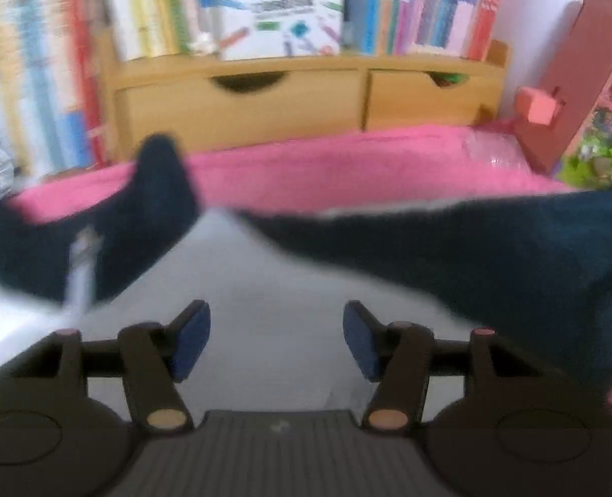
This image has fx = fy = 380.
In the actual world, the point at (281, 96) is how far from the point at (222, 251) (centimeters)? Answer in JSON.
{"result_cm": 18.4}

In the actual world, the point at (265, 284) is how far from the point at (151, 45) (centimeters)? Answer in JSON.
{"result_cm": 26.4}

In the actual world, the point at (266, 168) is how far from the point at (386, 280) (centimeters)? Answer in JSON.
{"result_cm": 15.9}

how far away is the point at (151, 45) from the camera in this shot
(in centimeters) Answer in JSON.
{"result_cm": 29.4}

